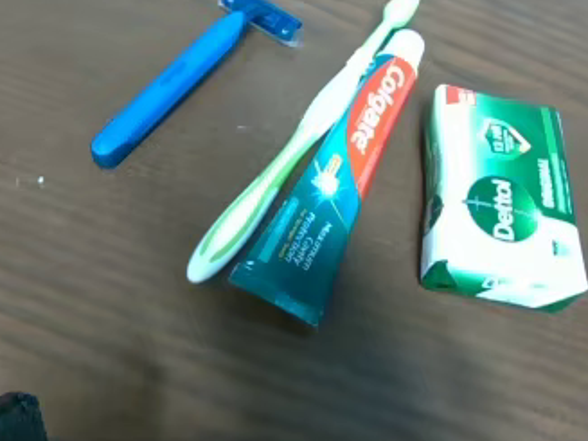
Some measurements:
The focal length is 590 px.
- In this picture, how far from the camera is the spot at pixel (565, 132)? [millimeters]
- 278 mm or so.
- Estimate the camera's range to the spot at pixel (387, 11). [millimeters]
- About 285 mm.
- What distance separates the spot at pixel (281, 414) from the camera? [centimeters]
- Roughly 18.8 cm from the viewpoint.
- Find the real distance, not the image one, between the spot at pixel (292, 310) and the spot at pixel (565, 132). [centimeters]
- roughly 17.1 cm
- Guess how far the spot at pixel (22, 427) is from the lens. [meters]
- Around 0.090 m.
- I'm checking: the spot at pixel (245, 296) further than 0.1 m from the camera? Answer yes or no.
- Yes.
